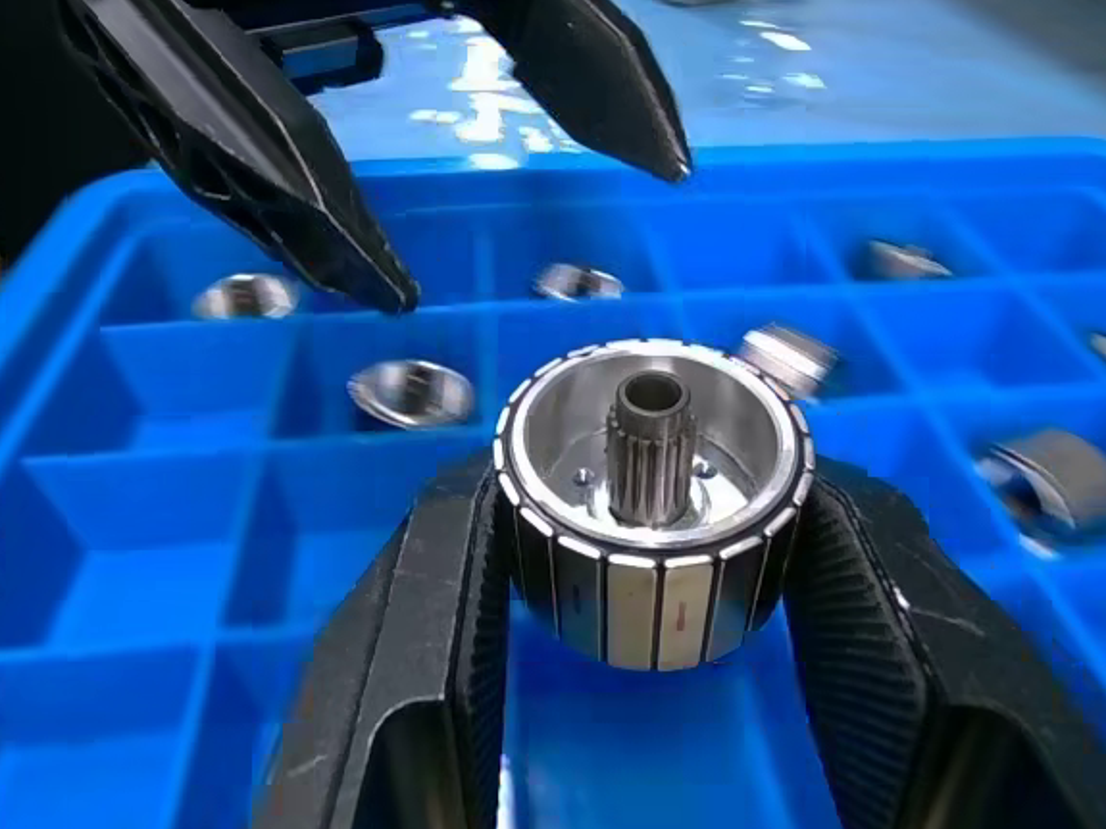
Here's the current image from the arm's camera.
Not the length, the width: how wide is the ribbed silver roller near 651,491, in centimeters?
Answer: Around 3.1 centimeters across.
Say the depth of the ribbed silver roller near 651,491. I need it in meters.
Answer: The depth is 0.081 meters.
